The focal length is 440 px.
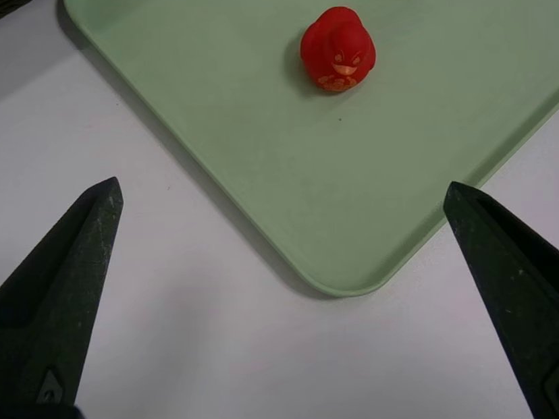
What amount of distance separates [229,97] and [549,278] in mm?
214

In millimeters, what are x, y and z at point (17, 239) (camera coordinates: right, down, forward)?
(-143, 16, 227)

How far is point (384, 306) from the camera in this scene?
249 millimetres

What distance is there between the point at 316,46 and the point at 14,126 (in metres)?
0.184

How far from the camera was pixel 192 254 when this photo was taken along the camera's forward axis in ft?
0.786

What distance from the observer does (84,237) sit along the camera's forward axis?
0.093 metres

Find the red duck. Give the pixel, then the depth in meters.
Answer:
[337,50], 0.248 meters

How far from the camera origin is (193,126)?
259 mm

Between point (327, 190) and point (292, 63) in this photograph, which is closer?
point (327, 190)

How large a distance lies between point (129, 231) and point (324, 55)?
0.151m

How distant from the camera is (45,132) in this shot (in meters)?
0.245

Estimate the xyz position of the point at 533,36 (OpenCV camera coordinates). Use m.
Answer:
(0.178, -0.122, 0.317)

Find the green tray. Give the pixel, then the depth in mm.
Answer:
(427,138), 281 mm

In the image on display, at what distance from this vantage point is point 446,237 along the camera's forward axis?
0.874ft

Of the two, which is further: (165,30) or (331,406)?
(165,30)

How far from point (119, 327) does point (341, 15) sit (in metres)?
0.218

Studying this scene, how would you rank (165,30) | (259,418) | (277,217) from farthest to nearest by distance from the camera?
(165,30), (277,217), (259,418)

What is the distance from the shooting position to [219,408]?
22.0cm

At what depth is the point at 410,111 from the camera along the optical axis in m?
0.284
